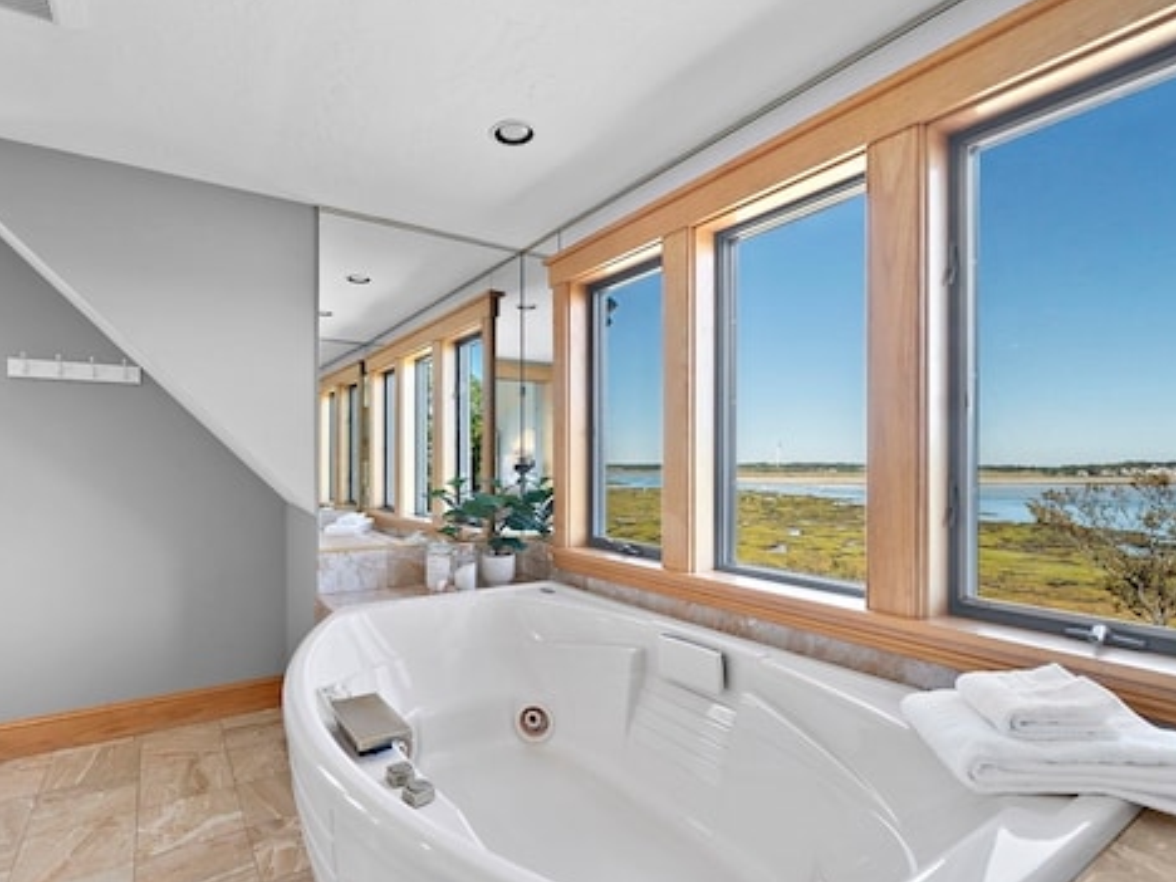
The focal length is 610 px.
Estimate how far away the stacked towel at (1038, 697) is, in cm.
104.2
